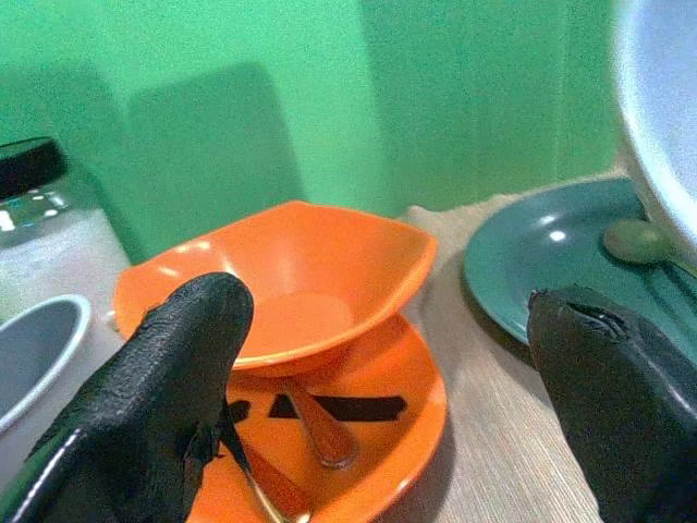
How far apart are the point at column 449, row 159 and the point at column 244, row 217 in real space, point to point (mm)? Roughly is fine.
197 mm
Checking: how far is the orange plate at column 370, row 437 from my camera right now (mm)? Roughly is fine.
221 mm
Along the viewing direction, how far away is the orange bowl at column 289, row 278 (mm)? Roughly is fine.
332 mm
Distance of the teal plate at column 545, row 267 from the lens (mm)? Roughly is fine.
300 mm
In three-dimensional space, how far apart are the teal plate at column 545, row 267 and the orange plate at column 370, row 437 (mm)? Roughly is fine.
168 mm
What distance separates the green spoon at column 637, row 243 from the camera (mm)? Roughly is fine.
274 mm
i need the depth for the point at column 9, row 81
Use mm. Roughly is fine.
343 mm
